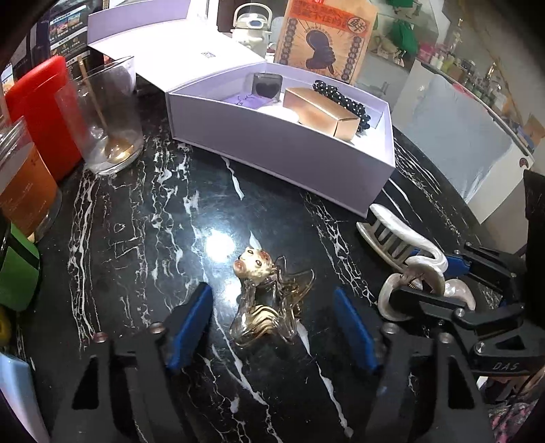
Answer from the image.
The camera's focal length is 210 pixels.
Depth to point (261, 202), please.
about 16.9 centimetres
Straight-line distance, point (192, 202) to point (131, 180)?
about 7.6 centimetres
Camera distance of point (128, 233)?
about 13.5 centimetres
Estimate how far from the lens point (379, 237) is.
about 15.0 centimetres
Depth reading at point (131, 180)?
about 16.5 centimetres
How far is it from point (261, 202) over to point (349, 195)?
about 7.5 centimetres
